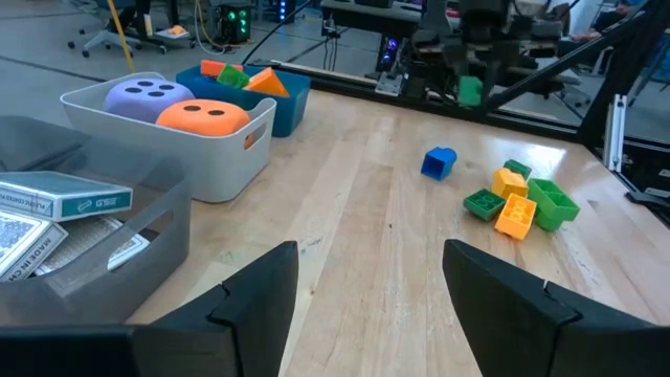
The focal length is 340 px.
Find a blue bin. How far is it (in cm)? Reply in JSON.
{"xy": [203, 85], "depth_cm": 48.3}
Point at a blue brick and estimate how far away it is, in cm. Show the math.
Location: (441, 156)
Edge pixels: (431, 178), (444, 148)
Apparent size = √((444 - 431)² + (178 - 148)²) = 33 px
Physical size ≈ 4.7 cm
Distance = focal length × physical size / apparent size = 340 × 4.7 / 33 = 48.4 cm
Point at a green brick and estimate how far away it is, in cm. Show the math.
Location: (483, 203)
Edge pixels: (470, 195), (498, 212)
Apparent size = √((498 - 470)² + (212 - 195)²) = 33 px
Physical size ≈ 3.7 cm
Distance = focal length × physical size / apparent size = 340 × 3.7 / 33 = 38.1 cm
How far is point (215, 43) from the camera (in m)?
2.944
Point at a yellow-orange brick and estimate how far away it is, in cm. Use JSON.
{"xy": [508, 181], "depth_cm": 43.6}
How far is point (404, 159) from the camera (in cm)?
52.1
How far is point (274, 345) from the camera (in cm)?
8.0
